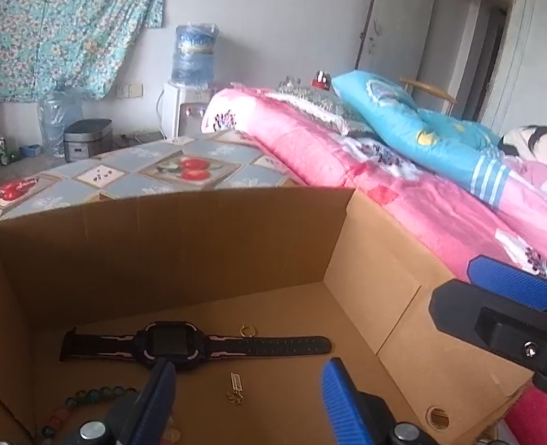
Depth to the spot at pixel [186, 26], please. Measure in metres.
1.644 metres
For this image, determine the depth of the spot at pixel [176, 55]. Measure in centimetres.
174.7 centimetres
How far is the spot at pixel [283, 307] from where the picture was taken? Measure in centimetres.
30.6 centimetres
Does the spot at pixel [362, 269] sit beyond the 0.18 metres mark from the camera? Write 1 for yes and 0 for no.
1
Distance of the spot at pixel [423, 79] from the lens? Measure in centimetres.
267.9 centimetres
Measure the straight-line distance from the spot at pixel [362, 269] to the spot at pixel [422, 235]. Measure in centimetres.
19.4 centimetres
